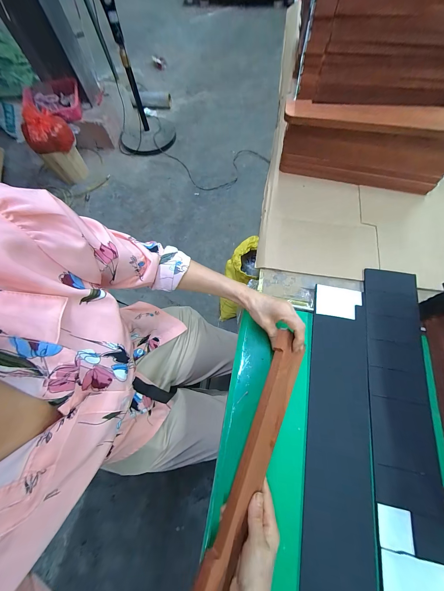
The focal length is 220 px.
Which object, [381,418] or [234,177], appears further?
[234,177]

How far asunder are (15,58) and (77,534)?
109.84 inches

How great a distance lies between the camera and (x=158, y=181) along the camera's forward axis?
154.9cm

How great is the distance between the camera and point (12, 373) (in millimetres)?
155

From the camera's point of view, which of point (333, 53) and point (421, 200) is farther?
point (421, 200)

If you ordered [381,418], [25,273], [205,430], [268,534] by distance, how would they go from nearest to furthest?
[25,273]
[268,534]
[381,418]
[205,430]

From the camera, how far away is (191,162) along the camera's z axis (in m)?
1.602

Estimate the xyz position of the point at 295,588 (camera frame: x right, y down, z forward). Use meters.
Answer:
(0.100, 0.399, 0.295)

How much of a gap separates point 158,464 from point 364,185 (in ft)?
2.574

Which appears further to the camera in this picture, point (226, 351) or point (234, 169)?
point (234, 169)

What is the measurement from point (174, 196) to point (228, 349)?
1.266 metres

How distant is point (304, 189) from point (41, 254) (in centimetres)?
55.9

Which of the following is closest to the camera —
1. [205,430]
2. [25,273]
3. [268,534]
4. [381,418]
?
[25,273]

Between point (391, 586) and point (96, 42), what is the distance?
3171 millimetres

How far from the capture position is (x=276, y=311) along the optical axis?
346 millimetres

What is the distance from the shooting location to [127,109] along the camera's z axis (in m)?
1.774

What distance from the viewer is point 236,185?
148.7 cm

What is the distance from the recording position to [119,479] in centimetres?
89.6

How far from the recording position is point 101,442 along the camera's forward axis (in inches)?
8.90

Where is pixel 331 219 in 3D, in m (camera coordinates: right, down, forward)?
(0.252, -0.174, 0.498)

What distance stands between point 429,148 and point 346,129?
0.548 ft

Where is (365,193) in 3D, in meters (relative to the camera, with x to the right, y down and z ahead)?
(0.349, -0.250, 0.529)

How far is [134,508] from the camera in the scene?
857 mm
